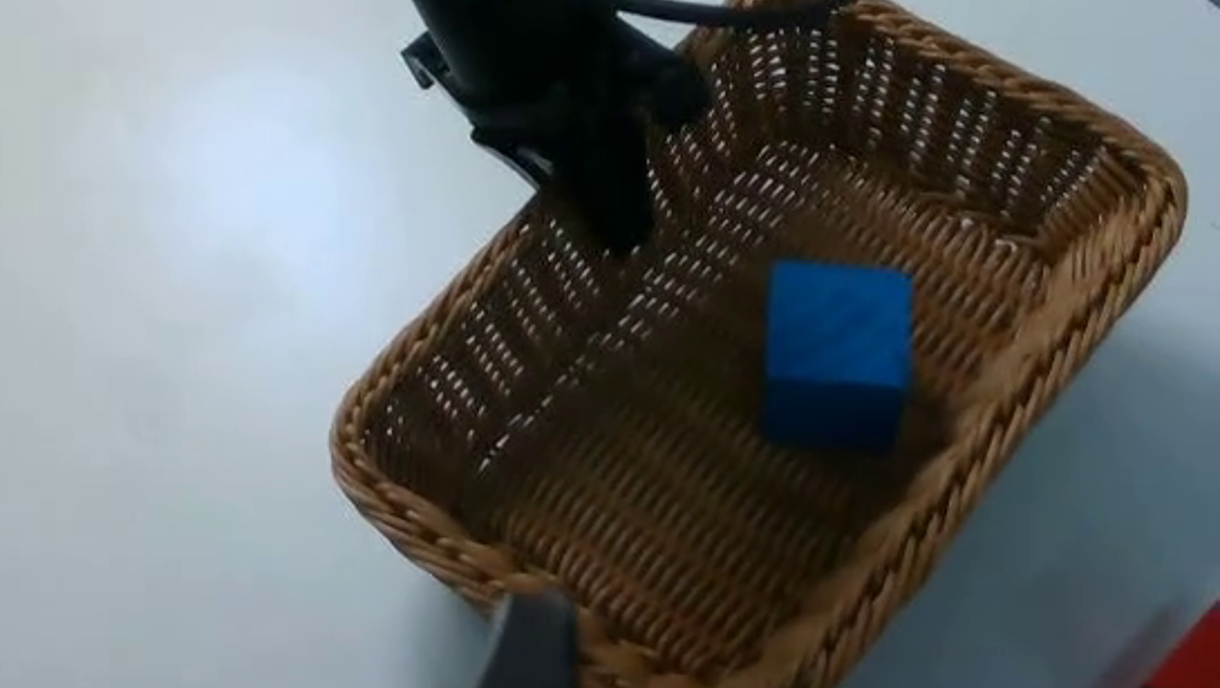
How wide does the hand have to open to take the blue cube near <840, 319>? About 0.049 m.
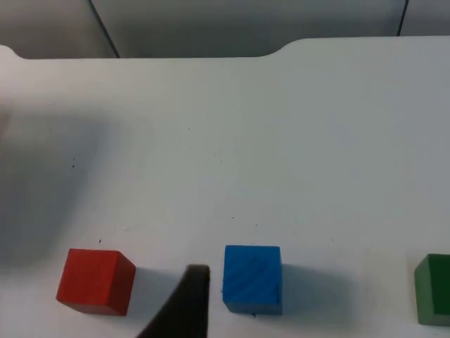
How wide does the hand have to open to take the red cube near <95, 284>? About 0.067 m.
